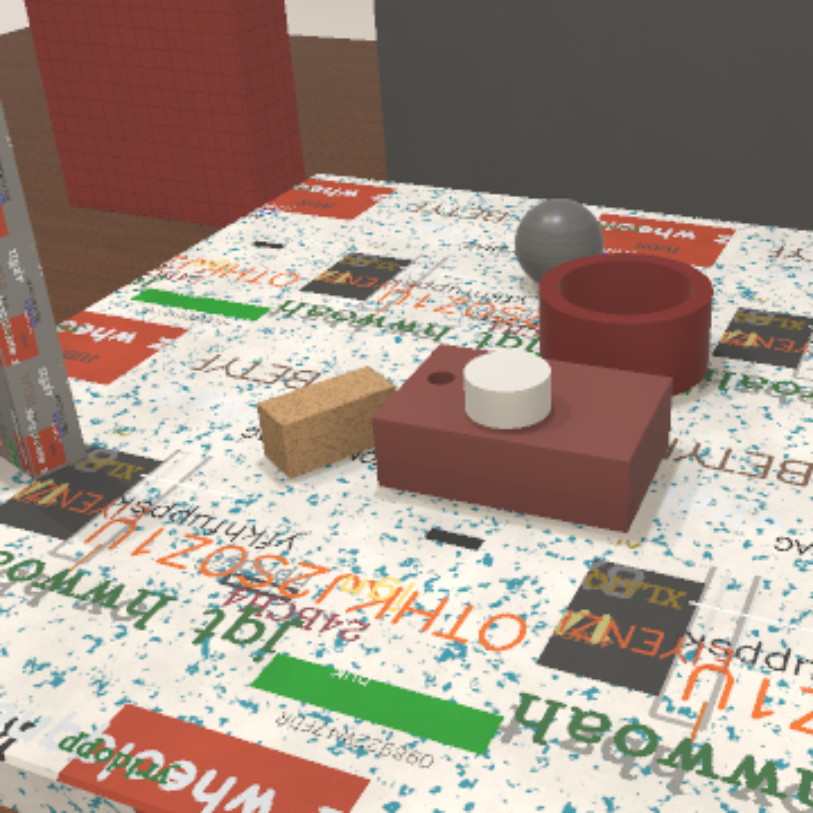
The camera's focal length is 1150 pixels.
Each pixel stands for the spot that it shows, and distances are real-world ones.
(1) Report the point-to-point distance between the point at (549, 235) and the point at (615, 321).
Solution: 138mm
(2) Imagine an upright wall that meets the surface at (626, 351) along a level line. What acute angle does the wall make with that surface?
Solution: 0°
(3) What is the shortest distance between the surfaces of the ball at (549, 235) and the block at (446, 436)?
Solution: 147mm
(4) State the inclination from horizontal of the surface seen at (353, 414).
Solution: 89°
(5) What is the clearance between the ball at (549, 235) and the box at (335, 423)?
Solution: 173mm
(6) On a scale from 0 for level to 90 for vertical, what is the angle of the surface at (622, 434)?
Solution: 0°
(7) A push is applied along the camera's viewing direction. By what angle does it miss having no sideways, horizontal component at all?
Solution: 61°
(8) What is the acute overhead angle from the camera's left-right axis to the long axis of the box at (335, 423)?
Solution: 32°
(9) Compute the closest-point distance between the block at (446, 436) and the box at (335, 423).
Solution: 9mm
